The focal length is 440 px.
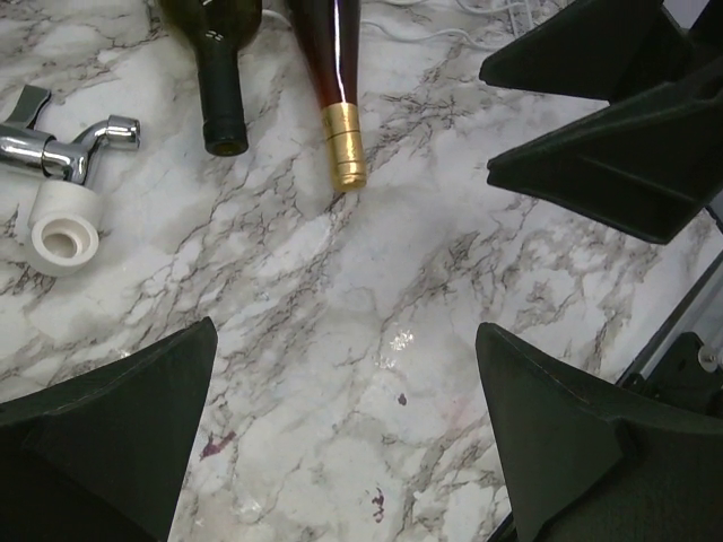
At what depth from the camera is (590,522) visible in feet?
0.252

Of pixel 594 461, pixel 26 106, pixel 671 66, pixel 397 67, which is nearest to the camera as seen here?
pixel 594 461

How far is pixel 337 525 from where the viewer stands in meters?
0.331

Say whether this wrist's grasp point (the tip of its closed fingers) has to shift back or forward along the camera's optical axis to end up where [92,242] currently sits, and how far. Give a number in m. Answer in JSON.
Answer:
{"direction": "forward", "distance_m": 0.120}

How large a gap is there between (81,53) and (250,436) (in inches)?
12.24

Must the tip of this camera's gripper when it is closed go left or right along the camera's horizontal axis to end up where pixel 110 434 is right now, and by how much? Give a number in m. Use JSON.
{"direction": "left", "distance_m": 0.044}

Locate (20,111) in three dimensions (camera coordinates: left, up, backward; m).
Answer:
(0.233, 0.112, -0.297)

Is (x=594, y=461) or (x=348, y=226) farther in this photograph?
(x=348, y=226)

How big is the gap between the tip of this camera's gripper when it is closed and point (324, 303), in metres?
0.210

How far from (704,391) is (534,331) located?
16.4 centimetres

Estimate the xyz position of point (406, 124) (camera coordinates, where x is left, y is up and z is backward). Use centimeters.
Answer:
(-3.8, 14.1, -41.2)

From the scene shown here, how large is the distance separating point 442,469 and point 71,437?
33.9cm

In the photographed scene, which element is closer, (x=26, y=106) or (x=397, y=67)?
(x=26, y=106)

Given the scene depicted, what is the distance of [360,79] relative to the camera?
1.324ft

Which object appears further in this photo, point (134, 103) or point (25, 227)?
point (134, 103)

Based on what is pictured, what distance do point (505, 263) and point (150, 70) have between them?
0.345m

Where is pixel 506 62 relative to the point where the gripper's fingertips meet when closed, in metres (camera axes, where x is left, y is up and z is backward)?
(-0.086, 0.139, -0.098)

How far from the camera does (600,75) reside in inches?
9.63

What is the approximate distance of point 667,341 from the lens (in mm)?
477

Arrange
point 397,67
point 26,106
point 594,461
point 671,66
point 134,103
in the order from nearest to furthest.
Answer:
point 594,461, point 671,66, point 26,106, point 134,103, point 397,67

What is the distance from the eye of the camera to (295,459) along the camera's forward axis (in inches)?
12.97

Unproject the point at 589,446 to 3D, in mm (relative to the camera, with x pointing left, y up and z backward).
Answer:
(-39, -29, -75)

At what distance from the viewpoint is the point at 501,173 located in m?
0.190

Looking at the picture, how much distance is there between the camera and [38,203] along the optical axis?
268 millimetres

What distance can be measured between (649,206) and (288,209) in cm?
25.3

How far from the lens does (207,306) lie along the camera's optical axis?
327 millimetres

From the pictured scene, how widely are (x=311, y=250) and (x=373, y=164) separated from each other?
0.325 feet
